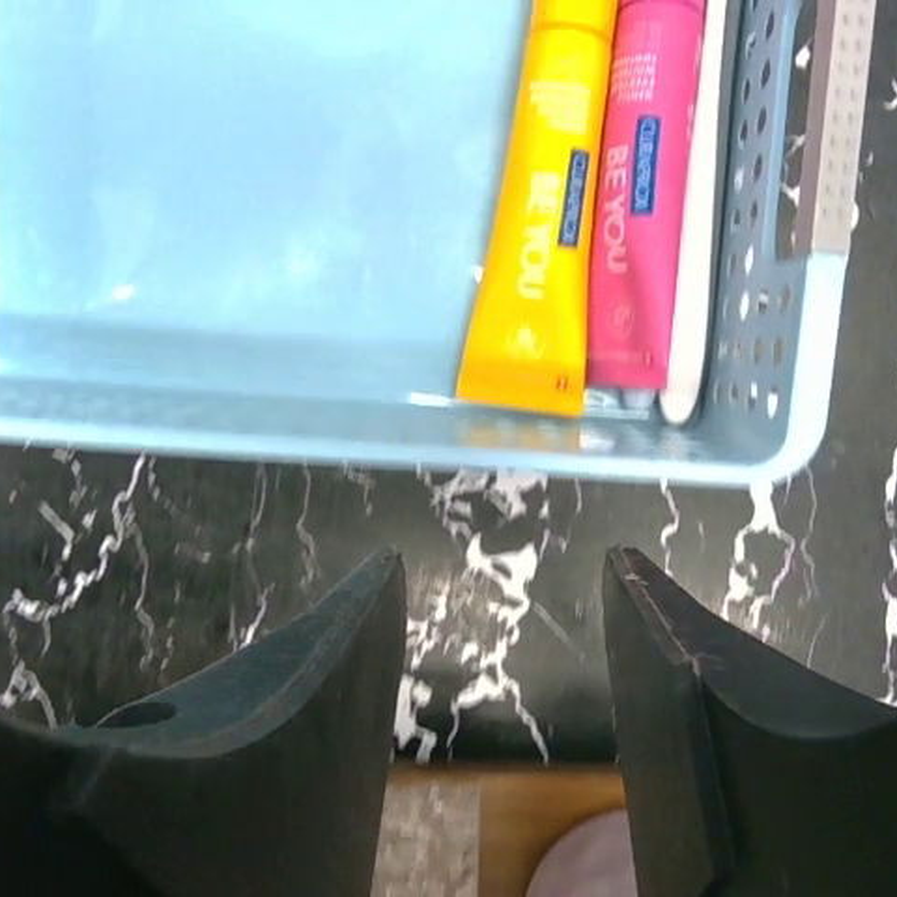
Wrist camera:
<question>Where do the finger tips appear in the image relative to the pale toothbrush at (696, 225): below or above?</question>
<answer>below</answer>
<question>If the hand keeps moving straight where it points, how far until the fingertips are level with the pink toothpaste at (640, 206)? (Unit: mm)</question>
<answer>152 millimetres</answer>
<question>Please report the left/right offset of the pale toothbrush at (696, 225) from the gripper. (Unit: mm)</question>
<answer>right: 65 millimetres</answer>
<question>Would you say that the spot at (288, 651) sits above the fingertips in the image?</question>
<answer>no</answer>
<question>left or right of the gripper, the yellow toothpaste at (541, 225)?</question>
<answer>right</answer>
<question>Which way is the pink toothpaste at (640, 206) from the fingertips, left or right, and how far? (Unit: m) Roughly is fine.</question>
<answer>right: 0.04 metres</answer>
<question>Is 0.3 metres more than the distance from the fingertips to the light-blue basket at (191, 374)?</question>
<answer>yes</answer>
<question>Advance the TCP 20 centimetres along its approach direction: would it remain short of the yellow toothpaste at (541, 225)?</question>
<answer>no</answer>
